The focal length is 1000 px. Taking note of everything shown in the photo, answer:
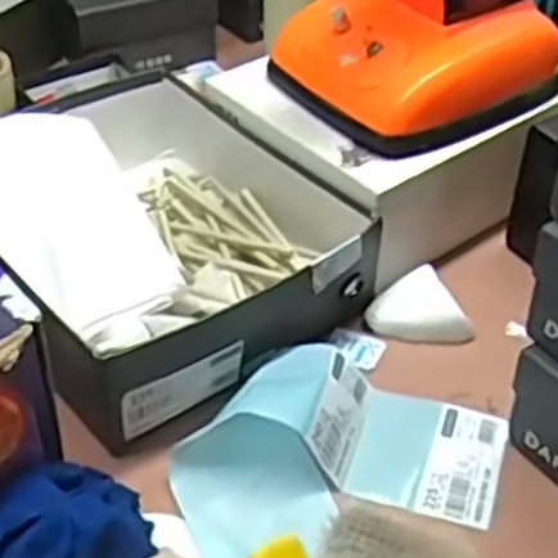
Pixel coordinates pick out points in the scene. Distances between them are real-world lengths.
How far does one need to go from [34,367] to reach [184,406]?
13.1 centimetres

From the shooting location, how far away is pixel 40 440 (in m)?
0.66

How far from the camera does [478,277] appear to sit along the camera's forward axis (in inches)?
34.24

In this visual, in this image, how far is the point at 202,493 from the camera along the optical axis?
67.1cm

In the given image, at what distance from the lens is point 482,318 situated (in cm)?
86.4

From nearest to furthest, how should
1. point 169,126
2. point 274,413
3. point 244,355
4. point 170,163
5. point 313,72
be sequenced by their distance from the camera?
point 274,413
point 244,355
point 313,72
point 170,163
point 169,126

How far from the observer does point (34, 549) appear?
598mm

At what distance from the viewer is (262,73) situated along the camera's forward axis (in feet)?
2.86

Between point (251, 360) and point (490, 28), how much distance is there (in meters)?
0.33

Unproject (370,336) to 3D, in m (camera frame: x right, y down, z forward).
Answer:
(0.073, 0.045, 0.790)

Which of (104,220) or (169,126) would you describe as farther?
(169,126)

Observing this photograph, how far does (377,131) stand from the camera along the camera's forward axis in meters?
0.78

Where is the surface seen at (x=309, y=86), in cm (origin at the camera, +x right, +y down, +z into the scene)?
(2.5, -16.0, 82.6)

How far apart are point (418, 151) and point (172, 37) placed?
1.358 ft

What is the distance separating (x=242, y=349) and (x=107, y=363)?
10.9 cm

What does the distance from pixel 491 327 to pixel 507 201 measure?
0.358 ft

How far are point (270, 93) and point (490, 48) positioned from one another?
0.625ft

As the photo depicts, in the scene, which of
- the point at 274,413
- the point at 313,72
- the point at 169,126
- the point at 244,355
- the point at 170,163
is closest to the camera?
the point at 274,413

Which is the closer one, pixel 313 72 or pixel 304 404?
pixel 304 404

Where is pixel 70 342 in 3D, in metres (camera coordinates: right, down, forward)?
(-0.139, 0.042, 0.663)

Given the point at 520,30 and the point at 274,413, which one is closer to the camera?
the point at 274,413

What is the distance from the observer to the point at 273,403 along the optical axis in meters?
0.68

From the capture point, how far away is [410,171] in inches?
30.71
